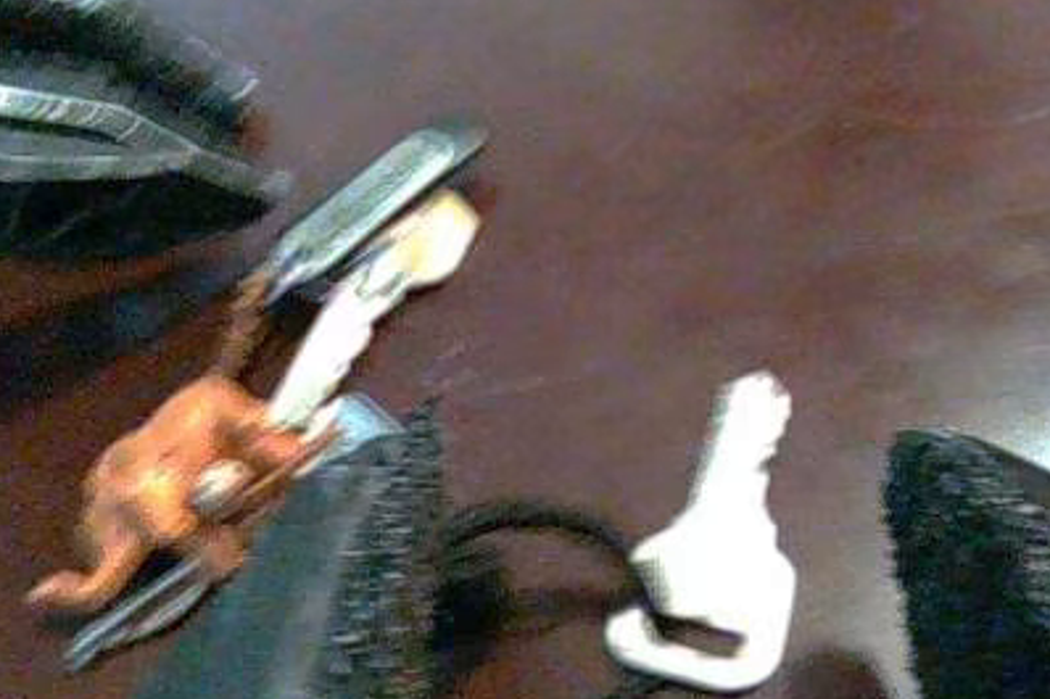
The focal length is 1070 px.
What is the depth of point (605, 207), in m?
0.185
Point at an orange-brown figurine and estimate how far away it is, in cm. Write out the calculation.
Pixel: (143, 481)
Edges: (102, 605), (250, 396)
Apparent span = √((250 - 102)² + (605 - 396)²) = 256 px
True span ≈ 3.5 cm
Depth = focal length · true span / apparent span = 1070 · 3.5 / 256 = 14.6 cm
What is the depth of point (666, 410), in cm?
15.7
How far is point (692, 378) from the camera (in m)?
0.159
